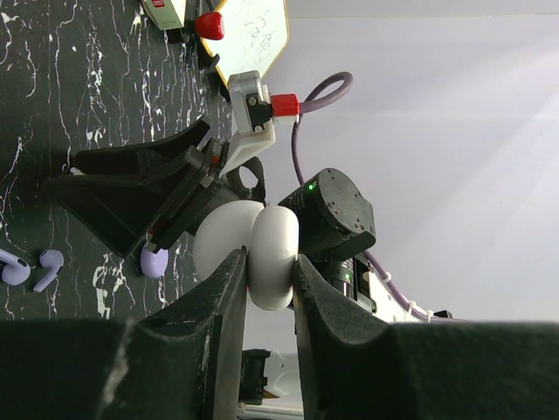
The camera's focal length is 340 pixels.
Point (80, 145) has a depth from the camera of 30.6 centimeters.
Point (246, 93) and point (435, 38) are 78.3 centimeters apart.
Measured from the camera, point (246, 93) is 23.6 centimeters away.
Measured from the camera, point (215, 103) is 70.4 centimeters away.
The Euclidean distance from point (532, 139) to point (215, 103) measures 73.3 centimeters.
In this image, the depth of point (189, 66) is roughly 56.0 centimeters.
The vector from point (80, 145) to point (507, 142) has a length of 88.4 centimeters.
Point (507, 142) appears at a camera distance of 79.9 centimeters.
